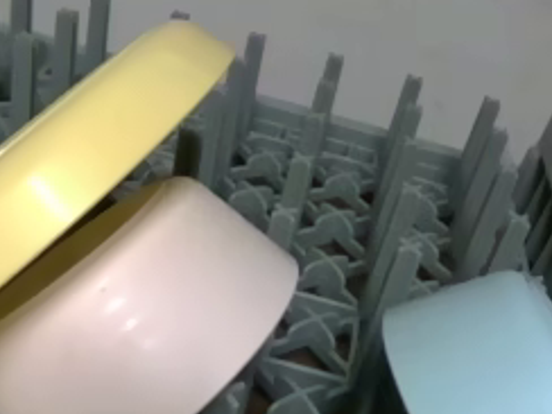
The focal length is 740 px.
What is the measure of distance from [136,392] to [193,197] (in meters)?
0.060

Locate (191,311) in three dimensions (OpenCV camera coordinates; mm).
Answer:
(-23, 28, 200)

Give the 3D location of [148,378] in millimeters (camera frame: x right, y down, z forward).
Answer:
(-33, 45, 194)

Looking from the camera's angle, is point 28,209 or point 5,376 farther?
point 5,376

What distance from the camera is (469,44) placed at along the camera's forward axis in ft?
1.866

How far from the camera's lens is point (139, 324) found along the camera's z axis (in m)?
0.196

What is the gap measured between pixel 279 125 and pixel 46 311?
1.231ft

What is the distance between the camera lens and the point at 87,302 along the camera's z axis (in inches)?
7.68

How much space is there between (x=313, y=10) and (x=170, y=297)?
1.396ft

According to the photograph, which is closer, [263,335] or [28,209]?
[28,209]

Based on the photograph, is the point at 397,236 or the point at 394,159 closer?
the point at 397,236

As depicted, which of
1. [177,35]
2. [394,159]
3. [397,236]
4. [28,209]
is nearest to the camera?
[28,209]

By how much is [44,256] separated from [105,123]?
0.041 metres

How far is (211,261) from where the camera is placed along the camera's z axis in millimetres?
210

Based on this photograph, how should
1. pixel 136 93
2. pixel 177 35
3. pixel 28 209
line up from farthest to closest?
pixel 177 35, pixel 136 93, pixel 28 209

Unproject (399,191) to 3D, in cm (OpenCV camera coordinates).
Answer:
(8.1, -1.0, 47.8)

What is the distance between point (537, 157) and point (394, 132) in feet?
0.331

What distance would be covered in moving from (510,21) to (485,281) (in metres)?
0.369

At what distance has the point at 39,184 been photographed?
0.175 metres

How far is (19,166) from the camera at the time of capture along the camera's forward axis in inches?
6.94

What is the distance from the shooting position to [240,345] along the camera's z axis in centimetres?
20.2

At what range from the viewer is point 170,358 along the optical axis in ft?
0.641

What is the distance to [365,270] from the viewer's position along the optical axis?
0.422m
